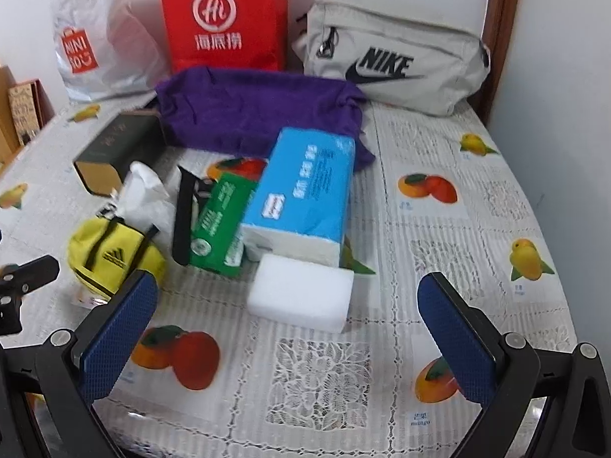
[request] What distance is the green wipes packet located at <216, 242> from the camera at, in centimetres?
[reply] Somewhere near 27.4 cm.
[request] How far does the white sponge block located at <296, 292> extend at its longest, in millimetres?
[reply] Approximately 79 mm.
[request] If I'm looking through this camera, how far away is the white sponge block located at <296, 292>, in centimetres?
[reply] The camera is 23.5 cm from the white sponge block located at <296, 292>.
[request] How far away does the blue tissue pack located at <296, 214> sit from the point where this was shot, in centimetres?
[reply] The depth is 26.2 cm.
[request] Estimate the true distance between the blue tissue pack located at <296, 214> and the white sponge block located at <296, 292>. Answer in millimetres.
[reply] I get 67 mm.
